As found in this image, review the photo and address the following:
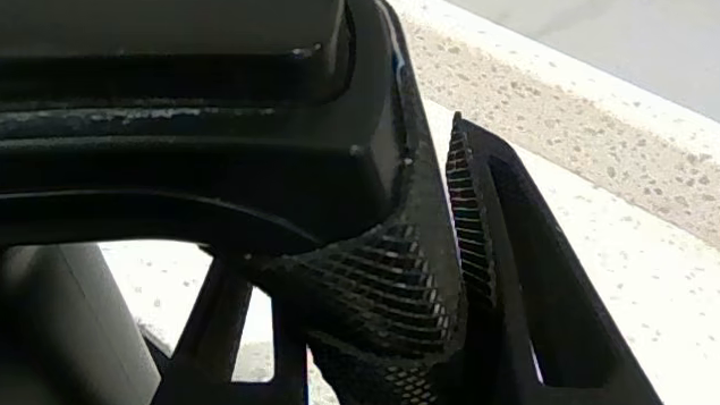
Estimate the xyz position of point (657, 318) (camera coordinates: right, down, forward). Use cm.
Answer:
(11.8, 4.6, 29.8)

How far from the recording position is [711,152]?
0.996 ft

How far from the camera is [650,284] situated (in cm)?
30.9

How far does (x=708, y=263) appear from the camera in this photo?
0.316 metres

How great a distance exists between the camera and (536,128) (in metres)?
0.349

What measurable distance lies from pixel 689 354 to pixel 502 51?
0.506 ft

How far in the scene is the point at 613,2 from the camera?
309 mm

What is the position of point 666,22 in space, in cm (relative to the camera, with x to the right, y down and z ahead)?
(12.4, -7.4, 30.0)

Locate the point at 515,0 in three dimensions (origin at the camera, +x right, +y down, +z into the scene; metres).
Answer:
(0.071, -0.094, 0.338)

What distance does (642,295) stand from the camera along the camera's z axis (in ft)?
1.001

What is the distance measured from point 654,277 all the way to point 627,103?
75 millimetres

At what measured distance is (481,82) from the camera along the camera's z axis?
358mm

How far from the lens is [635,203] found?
336 mm

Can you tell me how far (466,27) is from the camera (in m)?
0.358
